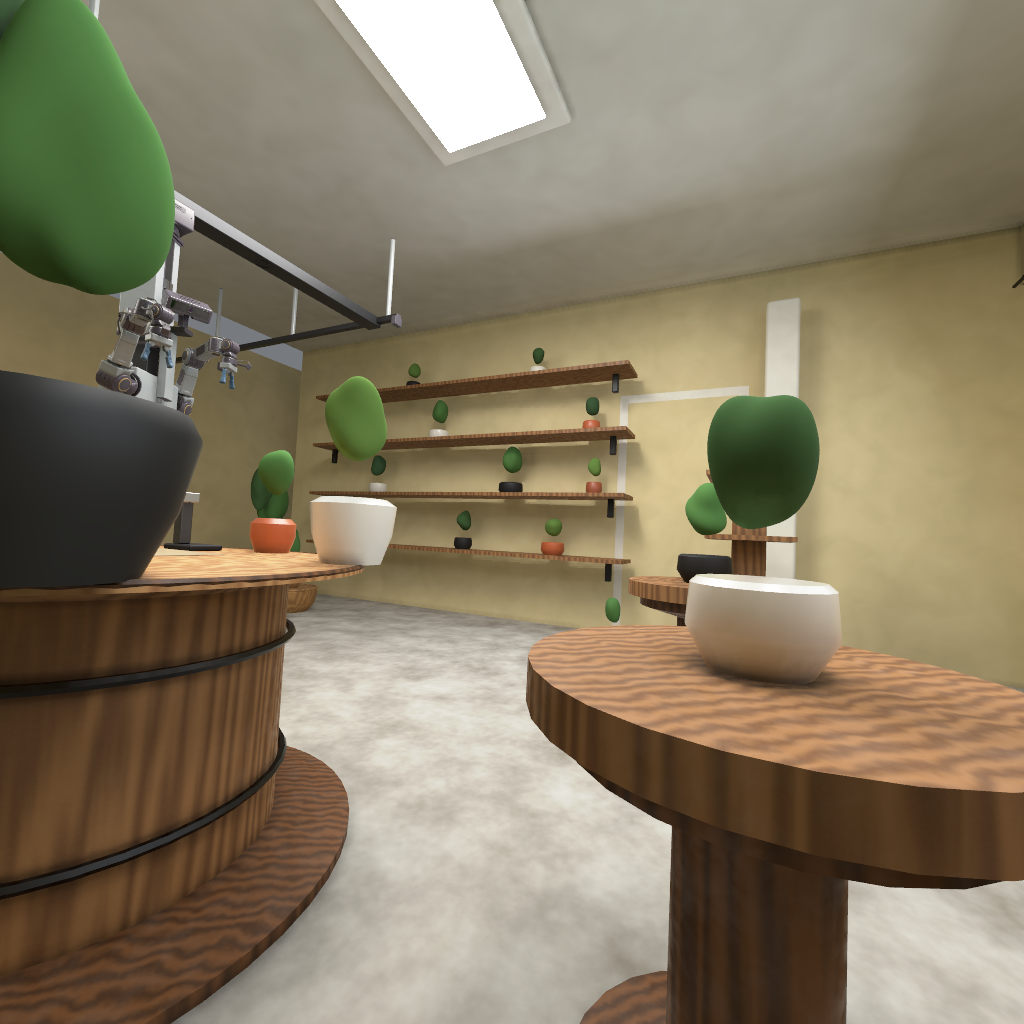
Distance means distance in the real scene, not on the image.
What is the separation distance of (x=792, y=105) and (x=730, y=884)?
12.118 ft

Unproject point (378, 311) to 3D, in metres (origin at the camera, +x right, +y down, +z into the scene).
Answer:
(-1.533, -2.302, 5.508)

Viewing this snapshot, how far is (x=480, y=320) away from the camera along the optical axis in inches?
220.97

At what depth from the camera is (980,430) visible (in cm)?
361.1

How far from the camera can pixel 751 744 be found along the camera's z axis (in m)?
0.464

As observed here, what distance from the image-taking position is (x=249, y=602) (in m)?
1.224

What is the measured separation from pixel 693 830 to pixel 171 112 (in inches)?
171.41

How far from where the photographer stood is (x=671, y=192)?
341.5 centimetres

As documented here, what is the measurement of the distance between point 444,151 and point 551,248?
130.8 cm

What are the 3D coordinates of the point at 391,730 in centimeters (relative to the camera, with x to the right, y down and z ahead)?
(-54.7, 99.2, 217.8)

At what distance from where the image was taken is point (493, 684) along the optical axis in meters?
2.917

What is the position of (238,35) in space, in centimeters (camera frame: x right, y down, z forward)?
(-140.3, -244.4, 246.0)

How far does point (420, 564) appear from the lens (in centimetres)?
576.6

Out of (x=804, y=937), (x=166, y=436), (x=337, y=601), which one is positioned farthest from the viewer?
(x=337, y=601)

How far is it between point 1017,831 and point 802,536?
13.809 feet

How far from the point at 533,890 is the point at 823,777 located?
1.133m

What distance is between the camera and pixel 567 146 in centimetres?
305.8

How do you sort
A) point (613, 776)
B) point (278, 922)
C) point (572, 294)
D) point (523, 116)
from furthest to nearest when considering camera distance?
point (572, 294) → point (523, 116) → point (278, 922) → point (613, 776)

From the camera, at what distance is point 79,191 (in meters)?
0.777

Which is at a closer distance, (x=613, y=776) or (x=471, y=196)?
(x=613, y=776)

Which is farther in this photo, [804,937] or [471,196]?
[471,196]

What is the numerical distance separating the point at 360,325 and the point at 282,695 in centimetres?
258.9

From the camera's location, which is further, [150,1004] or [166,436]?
[150,1004]
